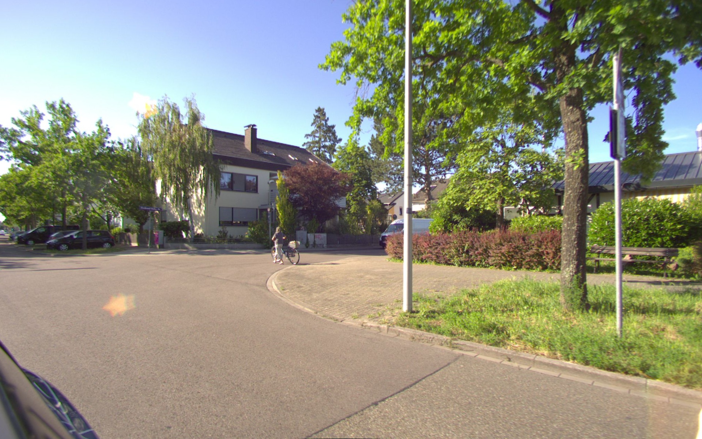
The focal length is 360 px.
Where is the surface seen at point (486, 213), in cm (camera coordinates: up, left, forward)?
(21, -691, 1785)

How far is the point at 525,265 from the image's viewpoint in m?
11.4

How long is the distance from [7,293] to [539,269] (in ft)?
46.1

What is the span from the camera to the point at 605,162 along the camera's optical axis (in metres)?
19.3

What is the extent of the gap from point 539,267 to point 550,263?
0.32m

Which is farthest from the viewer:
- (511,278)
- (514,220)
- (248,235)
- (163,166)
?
(248,235)

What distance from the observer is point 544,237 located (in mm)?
11050

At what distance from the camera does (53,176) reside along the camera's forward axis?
2141 centimetres

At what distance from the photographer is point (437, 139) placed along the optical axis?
32.4 feet

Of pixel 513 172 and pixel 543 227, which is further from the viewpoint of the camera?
pixel 513 172

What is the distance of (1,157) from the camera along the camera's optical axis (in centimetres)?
2816

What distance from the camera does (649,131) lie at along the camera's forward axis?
7017 mm

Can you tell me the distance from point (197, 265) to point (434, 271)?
32.3 ft

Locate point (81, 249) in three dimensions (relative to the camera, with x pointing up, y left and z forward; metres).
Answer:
(-2.14, 18.61, 25.73)

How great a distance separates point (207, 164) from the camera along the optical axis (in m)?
25.0

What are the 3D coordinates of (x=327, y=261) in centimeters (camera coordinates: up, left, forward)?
(-218, 98, 1921)

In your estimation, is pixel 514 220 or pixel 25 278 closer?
pixel 25 278

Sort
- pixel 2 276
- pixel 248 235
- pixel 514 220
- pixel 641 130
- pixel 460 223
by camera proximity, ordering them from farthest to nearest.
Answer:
pixel 248 235 > pixel 460 223 > pixel 514 220 > pixel 2 276 > pixel 641 130

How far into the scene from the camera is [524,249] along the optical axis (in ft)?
37.1

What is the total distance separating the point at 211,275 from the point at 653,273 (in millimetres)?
13257

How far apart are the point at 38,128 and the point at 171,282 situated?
982 inches

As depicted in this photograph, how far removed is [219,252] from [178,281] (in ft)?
43.6
